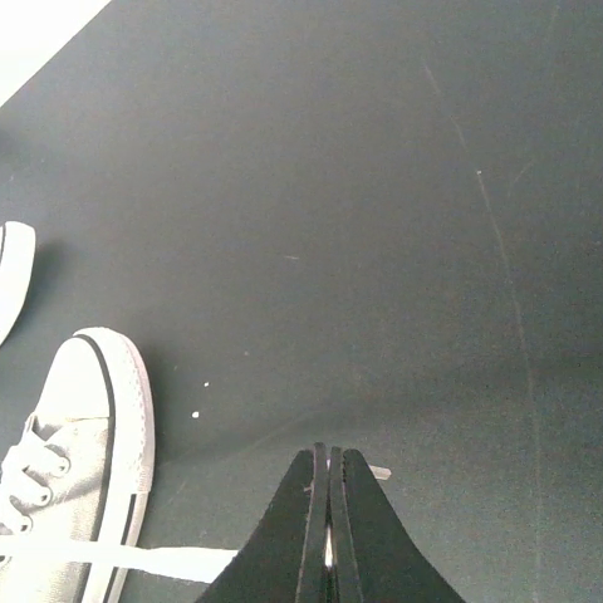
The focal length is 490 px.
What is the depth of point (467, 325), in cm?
18.8
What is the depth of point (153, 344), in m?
0.313
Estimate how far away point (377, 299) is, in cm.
21.7
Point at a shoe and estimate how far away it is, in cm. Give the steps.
Pixel: (70, 496)
Edge pixels: (5, 459), (138, 533)
Span in the image = sqrt((138 - 5)^2 + (533 - 459)^2) = 152 px
Physical span: about 8.5 cm
Depth = focal length * physical span / span in the image = 490 * 8.5 / 152 = 27.4 cm
